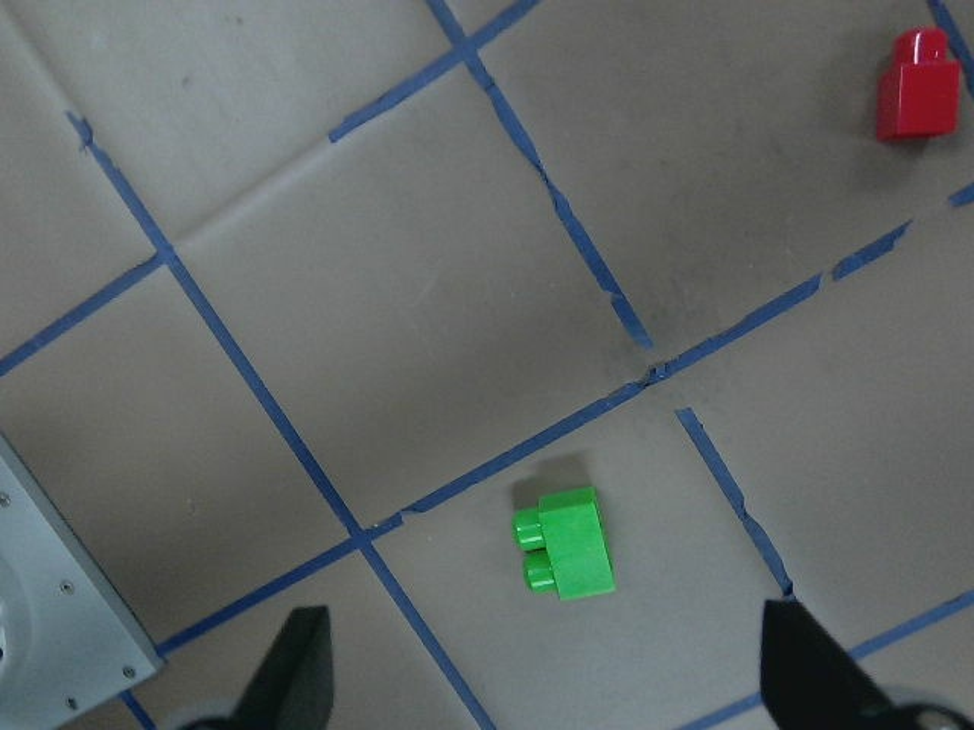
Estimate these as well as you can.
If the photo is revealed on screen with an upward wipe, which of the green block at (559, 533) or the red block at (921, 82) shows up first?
The green block.

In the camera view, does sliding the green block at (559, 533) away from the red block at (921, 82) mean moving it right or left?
Left.

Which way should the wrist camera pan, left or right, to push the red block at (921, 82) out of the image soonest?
Left.

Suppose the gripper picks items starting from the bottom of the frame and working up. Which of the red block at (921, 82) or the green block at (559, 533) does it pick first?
The green block.

